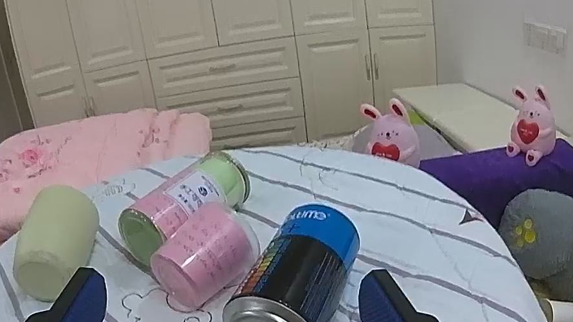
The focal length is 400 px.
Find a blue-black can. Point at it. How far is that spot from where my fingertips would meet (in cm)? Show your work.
Where the fingertips would meet: at (234, 281), depth ≈ 12.9 cm
Blue-black can: at (278, 315), depth ≈ 21.7 cm
Ahead = object depth - fingertip depth = 21.7 - 12.9 = 8.8 cm
Right of the fingertips ≈ 2.6 cm
Down from the fingertips ≈ 4.6 cm
Total distance = sqrt(ahead^2 + right^2 + down^2) = sqrt(8.8^2 + 2.6^2 + 4.6^2) = 10.3 cm
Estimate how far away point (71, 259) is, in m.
0.34
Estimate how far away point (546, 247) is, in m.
0.56
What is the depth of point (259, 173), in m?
0.52
